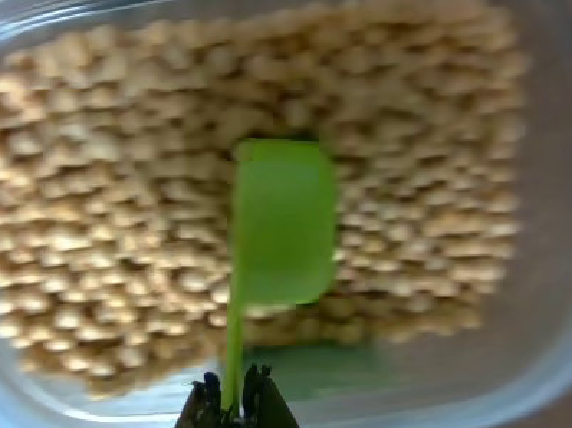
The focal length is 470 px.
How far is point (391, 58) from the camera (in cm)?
11.2
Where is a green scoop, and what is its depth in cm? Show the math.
Location: (280, 236)
Opposite edges: (231, 272), (333, 278)
Size in the image = √((333 - 231)² + (278 - 272)²) = 102 px
Actual size ≈ 2.5 cm
Depth = focal length × actual size / size in the image = 470 × 2.5 / 102 = 11.5 cm
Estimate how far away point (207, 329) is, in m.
0.131
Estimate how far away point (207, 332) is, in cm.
13.1
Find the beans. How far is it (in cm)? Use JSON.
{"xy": [98, 216], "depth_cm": 11.8}
